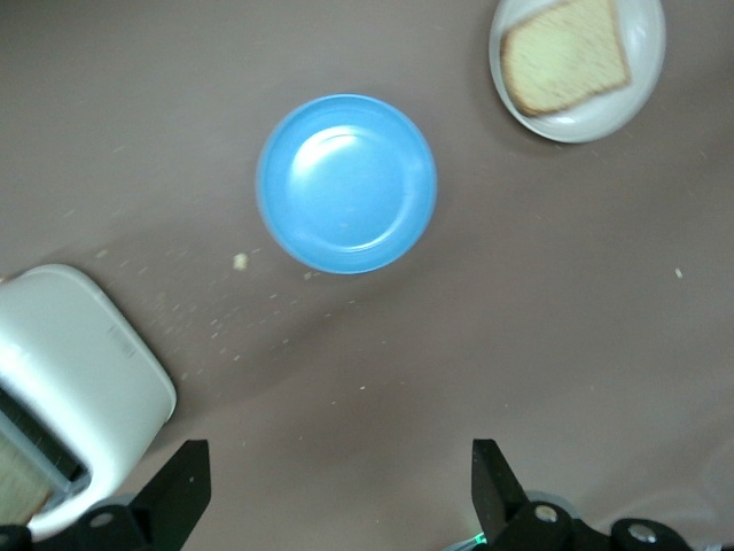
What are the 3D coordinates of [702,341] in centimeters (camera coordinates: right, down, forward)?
(47.4, 8.7, 63.0)

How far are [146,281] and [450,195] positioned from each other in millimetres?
380

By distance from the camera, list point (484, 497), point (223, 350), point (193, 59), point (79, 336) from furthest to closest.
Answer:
point (223, 350)
point (193, 59)
point (79, 336)
point (484, 497)

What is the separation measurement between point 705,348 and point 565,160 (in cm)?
35.5

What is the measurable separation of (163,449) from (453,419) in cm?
39.3

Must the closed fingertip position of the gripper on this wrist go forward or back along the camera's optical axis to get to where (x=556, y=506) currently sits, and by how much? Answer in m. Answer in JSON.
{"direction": "back", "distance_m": 0.060}

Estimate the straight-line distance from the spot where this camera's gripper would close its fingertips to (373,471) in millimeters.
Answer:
506

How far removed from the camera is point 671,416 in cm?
65.5

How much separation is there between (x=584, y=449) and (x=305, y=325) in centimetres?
45.3

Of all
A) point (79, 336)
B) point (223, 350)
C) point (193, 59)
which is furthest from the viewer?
point (223, 350)

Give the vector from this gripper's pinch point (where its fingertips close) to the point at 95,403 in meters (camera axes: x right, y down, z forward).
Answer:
(-0.248, 0.053, 0.249)

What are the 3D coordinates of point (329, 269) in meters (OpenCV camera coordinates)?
(-0.049, -0.013, 0.528)

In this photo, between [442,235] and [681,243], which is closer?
[442,235]

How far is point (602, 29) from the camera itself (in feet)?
1.621

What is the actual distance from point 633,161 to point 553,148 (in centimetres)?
10.9

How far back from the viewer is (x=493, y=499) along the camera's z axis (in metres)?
0.120

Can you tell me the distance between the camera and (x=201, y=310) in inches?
21.38

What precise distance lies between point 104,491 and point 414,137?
1.563ft

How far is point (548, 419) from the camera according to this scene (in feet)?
2.084

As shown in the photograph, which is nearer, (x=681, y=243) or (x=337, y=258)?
(x=337, y=258)

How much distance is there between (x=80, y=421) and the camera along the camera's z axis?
397mm

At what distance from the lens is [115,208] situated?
1.652ft

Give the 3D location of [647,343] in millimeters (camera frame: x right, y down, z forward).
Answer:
(390, 89, 621)

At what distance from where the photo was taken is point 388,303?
1.861ft

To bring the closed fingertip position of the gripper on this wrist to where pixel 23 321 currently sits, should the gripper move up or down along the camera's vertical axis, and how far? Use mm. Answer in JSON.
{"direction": "up", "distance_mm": 25}

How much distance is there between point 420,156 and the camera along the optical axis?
20.08 inches
